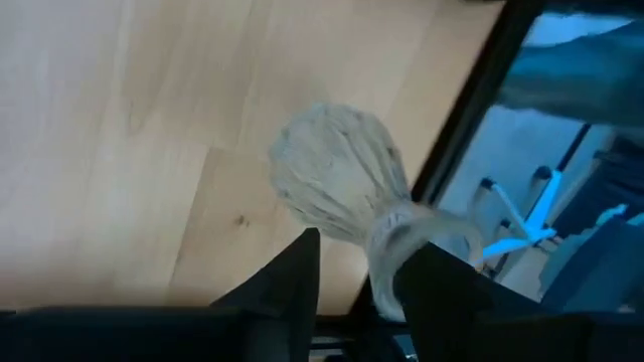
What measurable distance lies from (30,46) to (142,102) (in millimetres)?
42

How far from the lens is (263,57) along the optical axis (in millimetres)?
161

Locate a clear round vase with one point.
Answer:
(337, 181)

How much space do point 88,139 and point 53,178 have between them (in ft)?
0.081

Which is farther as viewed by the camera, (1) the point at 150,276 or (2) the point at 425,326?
(1) the point at 150,276

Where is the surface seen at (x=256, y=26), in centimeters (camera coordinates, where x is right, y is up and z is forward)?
(-3.3, 7.5, 15.4)

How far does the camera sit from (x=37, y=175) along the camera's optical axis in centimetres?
14.5

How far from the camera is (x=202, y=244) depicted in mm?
192

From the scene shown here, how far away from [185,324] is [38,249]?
177mm

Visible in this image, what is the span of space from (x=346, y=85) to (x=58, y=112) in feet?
0.450

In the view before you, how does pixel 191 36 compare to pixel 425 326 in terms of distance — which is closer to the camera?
pixel 425 326

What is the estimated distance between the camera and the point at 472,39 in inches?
8.06

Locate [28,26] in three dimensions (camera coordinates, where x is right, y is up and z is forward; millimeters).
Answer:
(-113, 61, 124)

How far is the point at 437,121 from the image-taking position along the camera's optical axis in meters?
0.222

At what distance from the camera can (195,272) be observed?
198 millimetres

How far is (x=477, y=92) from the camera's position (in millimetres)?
220

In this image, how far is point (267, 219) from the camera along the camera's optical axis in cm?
20.2

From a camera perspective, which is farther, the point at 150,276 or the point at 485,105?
the point at 485,105
